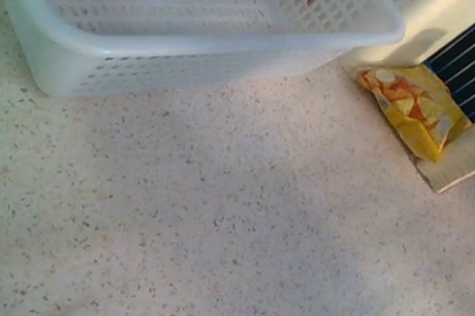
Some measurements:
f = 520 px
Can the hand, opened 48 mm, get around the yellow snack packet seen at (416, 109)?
No
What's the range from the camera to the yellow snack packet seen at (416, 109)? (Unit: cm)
Approx. 53.6 cm
